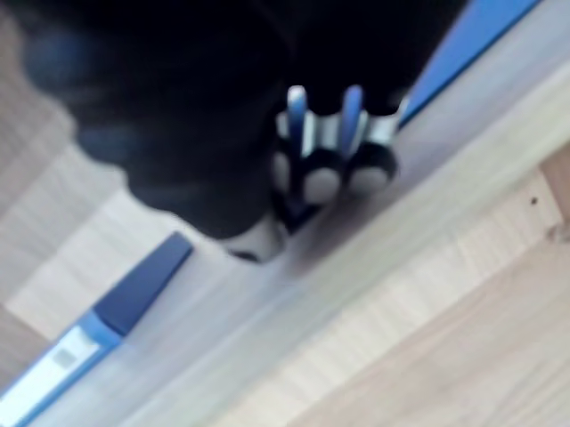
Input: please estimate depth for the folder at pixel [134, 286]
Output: 10.0 inches
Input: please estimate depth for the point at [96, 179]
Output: 15.9 inches
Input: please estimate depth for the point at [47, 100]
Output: 14.1 inches
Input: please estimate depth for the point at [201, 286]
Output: 8.2 inches
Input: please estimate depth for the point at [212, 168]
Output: 2.4 inches
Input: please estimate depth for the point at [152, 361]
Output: 5.9 inches
